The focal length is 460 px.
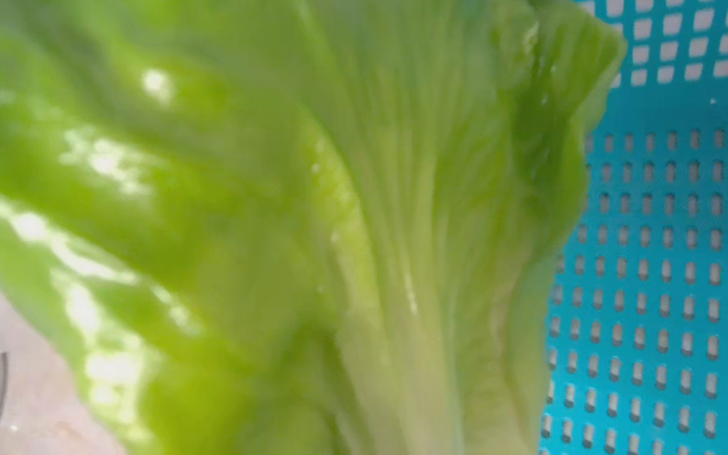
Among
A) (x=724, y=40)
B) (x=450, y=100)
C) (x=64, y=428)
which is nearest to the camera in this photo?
(x=450, y=100)

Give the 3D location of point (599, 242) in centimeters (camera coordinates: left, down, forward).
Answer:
(-11.5, 0.7, 23.1)

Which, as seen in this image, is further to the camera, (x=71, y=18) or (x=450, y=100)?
(x=450, y=100)

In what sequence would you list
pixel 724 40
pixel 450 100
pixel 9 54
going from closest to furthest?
pixel 9 54
pixel 450 100
pixel 724 40

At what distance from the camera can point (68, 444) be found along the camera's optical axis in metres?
0.392

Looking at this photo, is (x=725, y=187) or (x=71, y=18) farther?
(x=725, y=187)

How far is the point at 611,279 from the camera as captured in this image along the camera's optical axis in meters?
0.224

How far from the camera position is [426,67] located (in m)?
0.069

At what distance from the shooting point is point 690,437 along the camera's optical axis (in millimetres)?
196

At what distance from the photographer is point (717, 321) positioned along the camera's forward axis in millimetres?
201

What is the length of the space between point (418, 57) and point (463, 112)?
0.011 metres

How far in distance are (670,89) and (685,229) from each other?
0.062 meters

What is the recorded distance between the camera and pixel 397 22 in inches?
2.57

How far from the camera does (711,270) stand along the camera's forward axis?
208 mm

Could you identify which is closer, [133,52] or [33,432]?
[133,52]

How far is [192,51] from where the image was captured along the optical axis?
51 mm

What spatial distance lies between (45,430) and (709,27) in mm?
550

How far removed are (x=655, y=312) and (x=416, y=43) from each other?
0.200 meters

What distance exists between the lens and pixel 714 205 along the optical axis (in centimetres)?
21.2

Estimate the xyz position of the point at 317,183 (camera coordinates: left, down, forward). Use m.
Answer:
(0.006, -0.005, 0.060)

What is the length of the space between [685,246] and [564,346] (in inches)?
2.64

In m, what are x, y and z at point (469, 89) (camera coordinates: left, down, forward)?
(-0.017, -0.020, 0.074)

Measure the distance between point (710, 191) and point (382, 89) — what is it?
0.699ft
